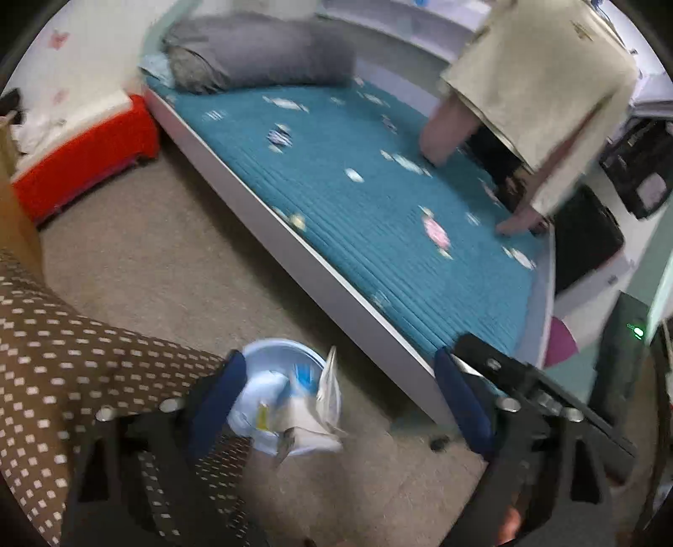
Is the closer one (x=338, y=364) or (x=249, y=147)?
(x=249, y=147)

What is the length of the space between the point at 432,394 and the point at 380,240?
0.348 metres

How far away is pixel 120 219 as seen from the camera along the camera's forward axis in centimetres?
80.1

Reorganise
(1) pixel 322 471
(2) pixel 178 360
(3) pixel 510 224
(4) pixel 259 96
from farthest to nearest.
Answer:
(4) pixel 259 96
(3) pixel 510 224
(1) pixel 322 471
(2) pixel 178 360

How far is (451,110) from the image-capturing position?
1.979 feet

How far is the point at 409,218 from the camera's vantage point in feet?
2.040

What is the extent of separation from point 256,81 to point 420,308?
103.5 centimetres

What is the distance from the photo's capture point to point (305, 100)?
86.6cm

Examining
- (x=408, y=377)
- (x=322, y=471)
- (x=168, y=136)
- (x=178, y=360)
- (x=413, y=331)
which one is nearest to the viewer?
(x=178, y=360)

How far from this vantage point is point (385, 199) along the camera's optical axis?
63.2 centimetres

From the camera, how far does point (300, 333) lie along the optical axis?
2.770 ft

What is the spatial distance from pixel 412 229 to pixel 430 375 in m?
0.339

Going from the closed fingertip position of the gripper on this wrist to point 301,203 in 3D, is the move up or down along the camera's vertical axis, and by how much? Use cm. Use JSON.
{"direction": "up", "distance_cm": 20.3}

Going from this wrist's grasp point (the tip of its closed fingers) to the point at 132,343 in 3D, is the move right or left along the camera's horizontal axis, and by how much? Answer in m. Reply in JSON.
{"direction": "left", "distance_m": 0.137}

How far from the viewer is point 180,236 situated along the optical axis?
2.857 ft

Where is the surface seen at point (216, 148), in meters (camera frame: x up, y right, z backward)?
(0.363, -0.333, -0.582)

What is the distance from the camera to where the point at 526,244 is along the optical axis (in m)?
0.806

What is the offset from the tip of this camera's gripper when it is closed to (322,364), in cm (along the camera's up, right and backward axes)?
(-14.6, -3.4, -41.5)

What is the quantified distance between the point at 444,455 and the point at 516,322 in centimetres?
59.3

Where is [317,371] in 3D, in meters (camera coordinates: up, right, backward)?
(-0.208, -0.048, -0.571)

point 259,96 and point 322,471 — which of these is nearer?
point 322,471

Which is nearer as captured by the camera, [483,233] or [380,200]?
[380,200]

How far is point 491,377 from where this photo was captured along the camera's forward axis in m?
0.129

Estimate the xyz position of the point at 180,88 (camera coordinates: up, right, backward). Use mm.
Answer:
(761, -627, -663)

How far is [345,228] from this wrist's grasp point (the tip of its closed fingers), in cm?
42.9

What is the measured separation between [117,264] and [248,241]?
1.818 ft

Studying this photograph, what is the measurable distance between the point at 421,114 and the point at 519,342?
133.7 cm
